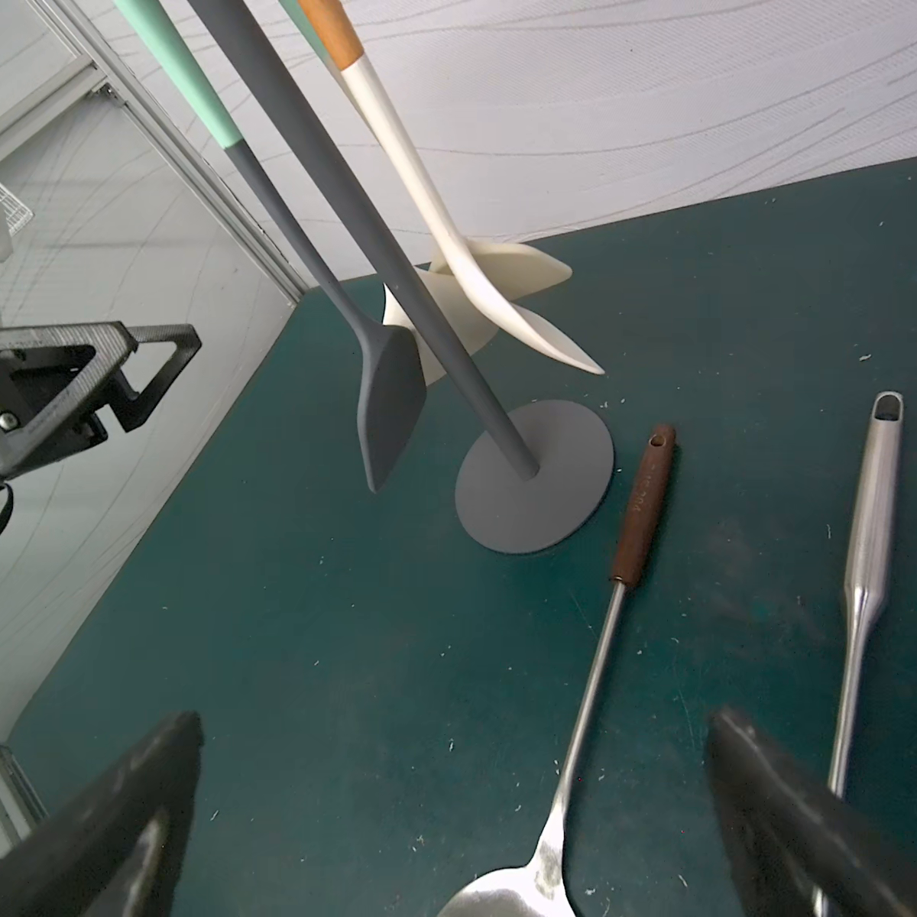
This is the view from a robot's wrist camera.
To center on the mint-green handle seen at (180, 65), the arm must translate left.
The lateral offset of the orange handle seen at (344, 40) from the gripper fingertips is 0.047 m to the left.
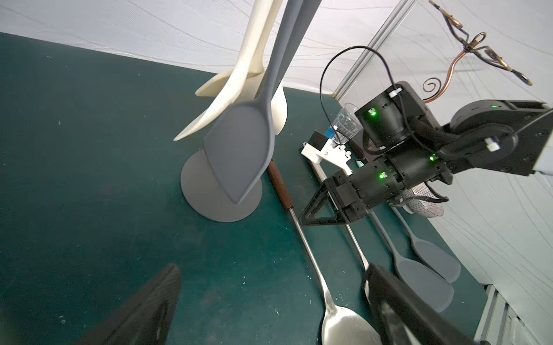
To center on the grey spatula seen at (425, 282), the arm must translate right.
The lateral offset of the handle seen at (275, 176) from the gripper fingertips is 0.004 m to the right.
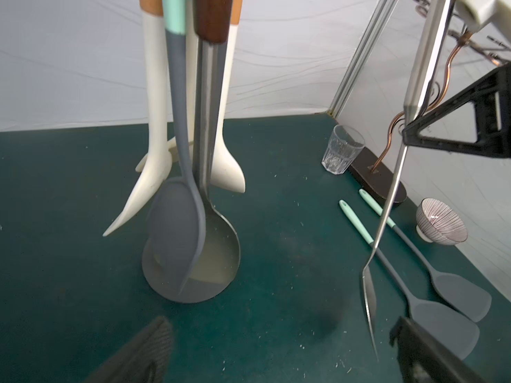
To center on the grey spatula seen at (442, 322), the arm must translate right.
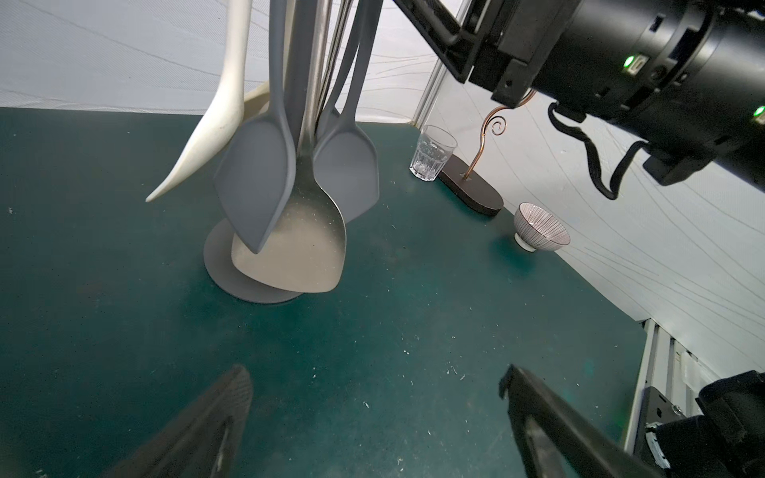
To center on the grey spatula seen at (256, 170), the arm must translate left.
